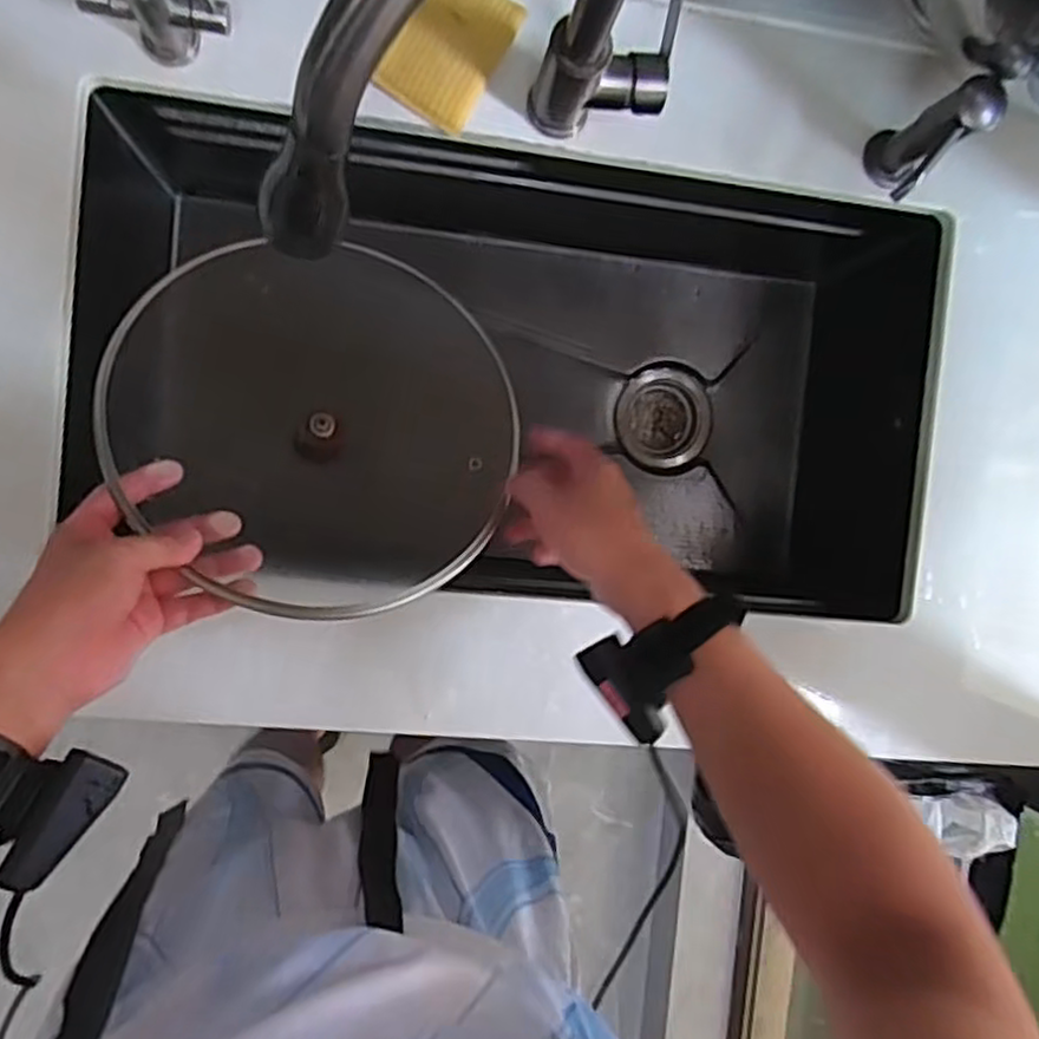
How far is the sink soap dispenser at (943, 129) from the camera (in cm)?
61.9
